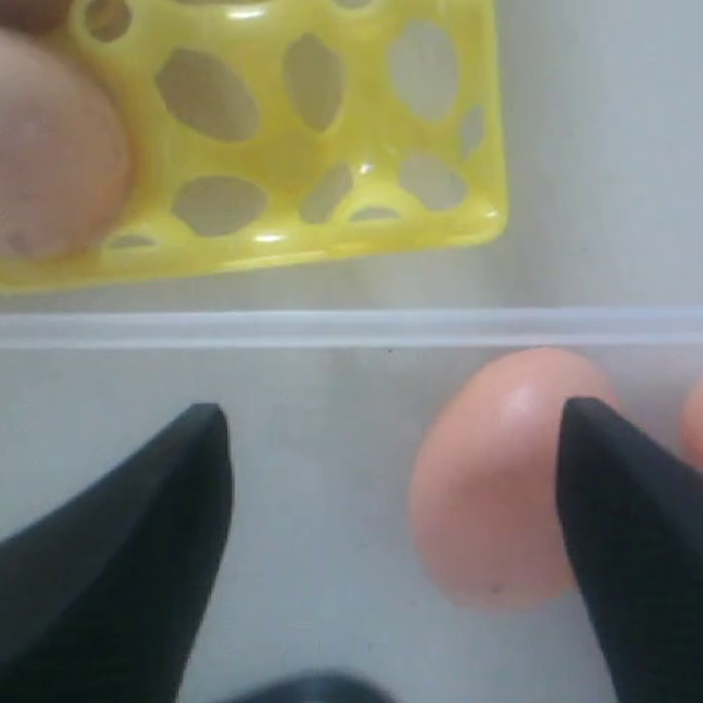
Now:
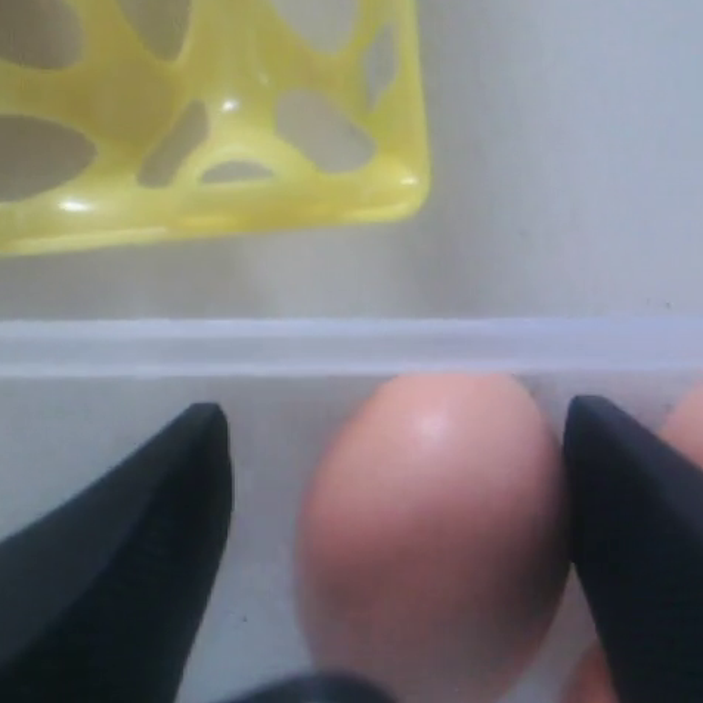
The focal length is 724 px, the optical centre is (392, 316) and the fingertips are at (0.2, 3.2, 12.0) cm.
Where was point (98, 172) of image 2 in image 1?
[271, 212]
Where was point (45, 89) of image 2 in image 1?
[232, 155]
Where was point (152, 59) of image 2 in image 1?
[308, 130]
